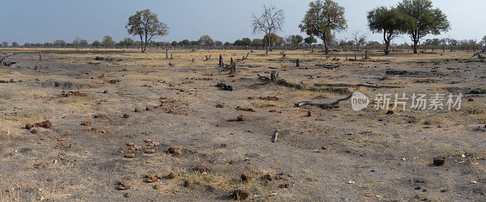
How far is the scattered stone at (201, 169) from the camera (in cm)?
563.3
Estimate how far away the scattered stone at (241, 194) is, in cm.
456.2
